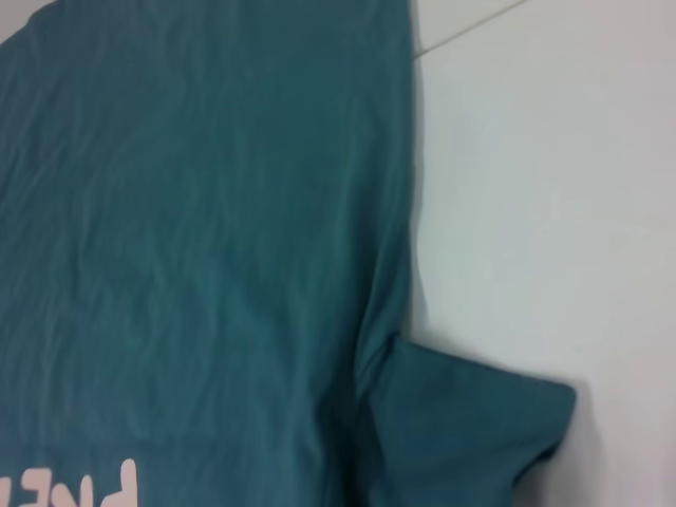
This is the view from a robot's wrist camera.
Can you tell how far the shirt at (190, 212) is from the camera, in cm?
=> The shirt at (190, 212) sits about 40.3 cm away.
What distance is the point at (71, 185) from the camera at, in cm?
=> It's roughly 49.7 cm from the lens.
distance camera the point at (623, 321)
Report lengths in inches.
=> It's roughly 9.3 in from the lens.
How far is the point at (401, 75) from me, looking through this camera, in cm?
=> 34.5 cm.
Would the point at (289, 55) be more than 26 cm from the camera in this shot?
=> yes
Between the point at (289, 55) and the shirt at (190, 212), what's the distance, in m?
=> Close to 0.118 m.
